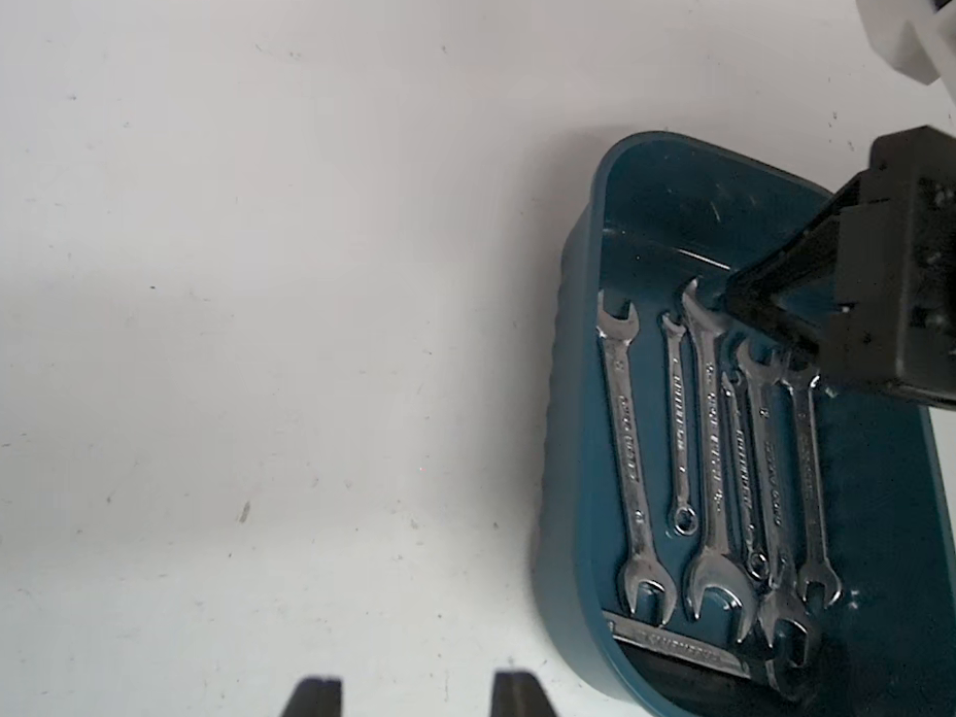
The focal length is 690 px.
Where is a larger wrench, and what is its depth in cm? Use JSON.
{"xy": [717, 575], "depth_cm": 31.2}
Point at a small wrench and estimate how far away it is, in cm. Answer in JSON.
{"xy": [642, 571], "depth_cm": 30.1}
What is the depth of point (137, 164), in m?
0.329
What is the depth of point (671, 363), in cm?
35.4
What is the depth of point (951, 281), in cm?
18.3
